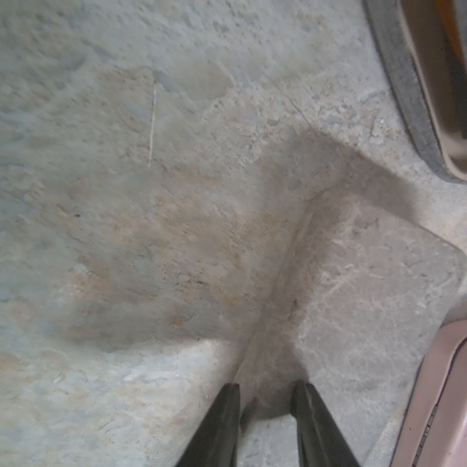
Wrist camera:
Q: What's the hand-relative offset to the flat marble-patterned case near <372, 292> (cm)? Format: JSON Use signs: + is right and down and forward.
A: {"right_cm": 3.6, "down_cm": -3.3, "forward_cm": 1.2}
